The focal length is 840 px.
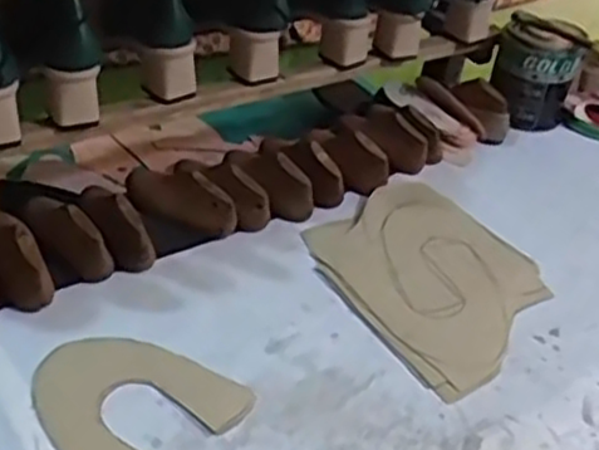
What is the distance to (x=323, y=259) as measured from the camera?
35.09 inches

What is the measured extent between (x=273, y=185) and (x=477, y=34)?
0.417 meters

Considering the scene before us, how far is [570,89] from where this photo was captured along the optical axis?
1.199 metres

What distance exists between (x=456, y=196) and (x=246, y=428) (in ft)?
1.420

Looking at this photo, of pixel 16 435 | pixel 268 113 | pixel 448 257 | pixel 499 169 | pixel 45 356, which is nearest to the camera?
pixel 16 435

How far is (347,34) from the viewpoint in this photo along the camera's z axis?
101.9 cm

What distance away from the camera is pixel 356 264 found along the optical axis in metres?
0.879

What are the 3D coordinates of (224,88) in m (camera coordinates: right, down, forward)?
(-0.085, -0.154, 0.949)

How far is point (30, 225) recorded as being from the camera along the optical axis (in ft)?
2.782

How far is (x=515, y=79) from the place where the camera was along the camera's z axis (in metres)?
1.156

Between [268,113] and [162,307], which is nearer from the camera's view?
[162,307]

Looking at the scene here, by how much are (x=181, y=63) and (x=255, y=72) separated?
0.339 feet

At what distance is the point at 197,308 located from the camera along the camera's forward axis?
31.70 inches

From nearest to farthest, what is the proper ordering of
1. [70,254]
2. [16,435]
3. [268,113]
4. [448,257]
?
1. [16,435]
2. [70,254]
3. [448,257]
4. [268,113]

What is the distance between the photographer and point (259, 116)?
1.338 meters

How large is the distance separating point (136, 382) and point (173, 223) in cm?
23.3

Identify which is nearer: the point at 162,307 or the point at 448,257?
the point at 162,307

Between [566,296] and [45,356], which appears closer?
[45,356]

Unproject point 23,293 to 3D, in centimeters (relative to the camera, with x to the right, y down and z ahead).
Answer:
(-25.7, 6.4, 77.9)

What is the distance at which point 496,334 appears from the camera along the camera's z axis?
82.8 centimetres

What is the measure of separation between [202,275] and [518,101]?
540 mm

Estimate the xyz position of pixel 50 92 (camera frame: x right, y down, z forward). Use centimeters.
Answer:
(-24.8, -13.2, 83.6)

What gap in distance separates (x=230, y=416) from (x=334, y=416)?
9.0 cm
